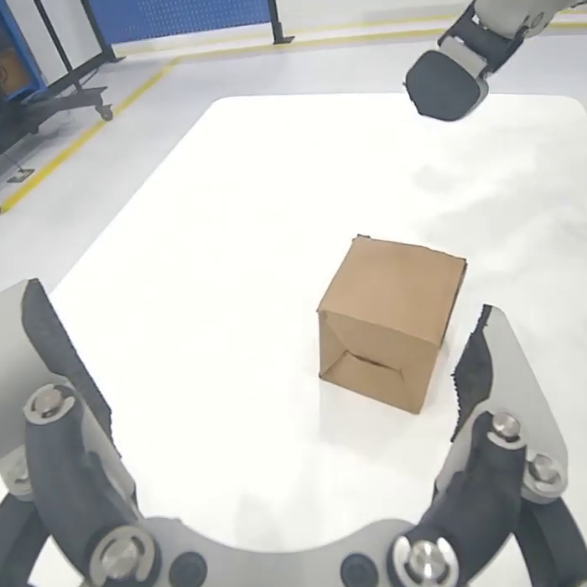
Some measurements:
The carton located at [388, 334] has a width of 0.077 metres.
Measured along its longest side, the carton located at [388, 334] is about 0.113 metres.
